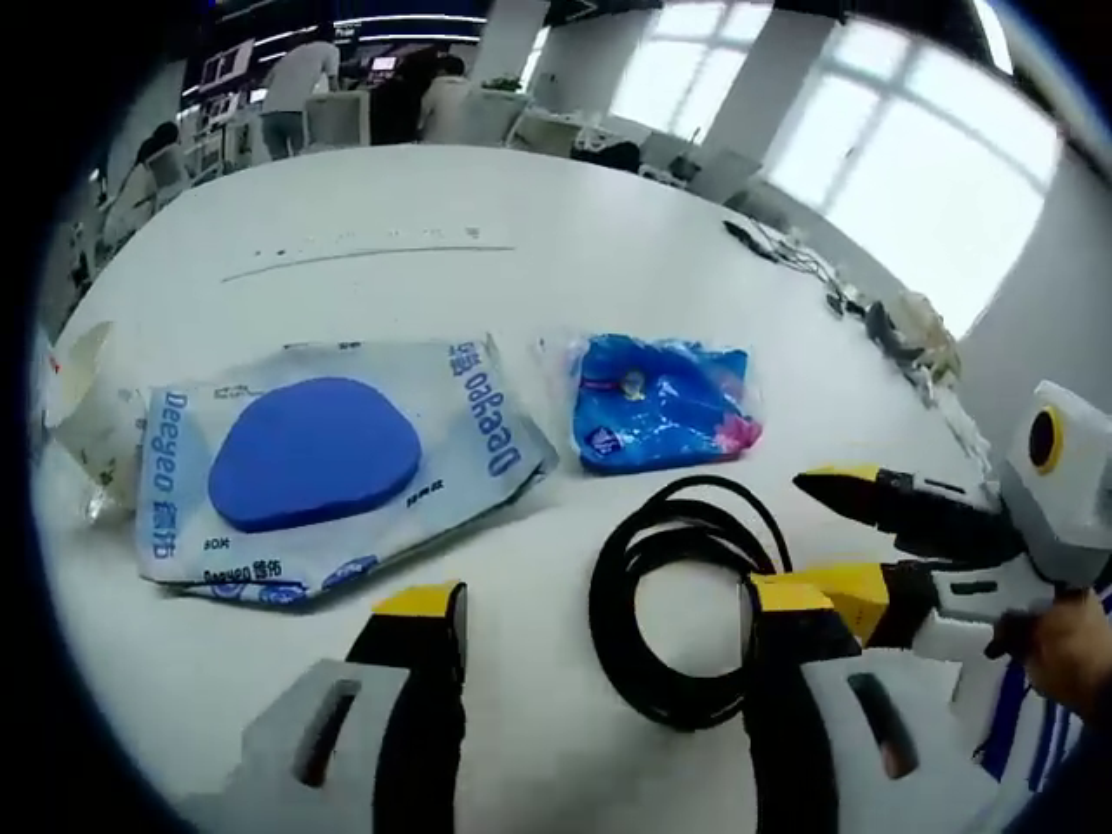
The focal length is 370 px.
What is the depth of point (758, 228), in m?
0.943
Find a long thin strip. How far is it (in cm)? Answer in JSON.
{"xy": [417, 251], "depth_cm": 27.0}
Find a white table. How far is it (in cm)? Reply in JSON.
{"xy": [365, 209], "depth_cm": 30.2}
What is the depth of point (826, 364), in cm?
40.7
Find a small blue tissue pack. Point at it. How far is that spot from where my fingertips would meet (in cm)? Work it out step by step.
Where the fingertips would meet: at (585, 571), depth ≈ 12.4 cm
Small blue tissue pack: at (664, 398), depth ≈ 22.3 cm
Ahead = object depth - fingertip depth = 22.3 - 12.4 = 9.9 cm
Right of the fingertips ≈ 4.7 cm
Down from the fingertips ≈ -6.9 cm
Total distance = √(ahead² + right² + down²) = √(9.9² + 4.7² + (-6.9)²) = 13.0 cm
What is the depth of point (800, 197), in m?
1.735
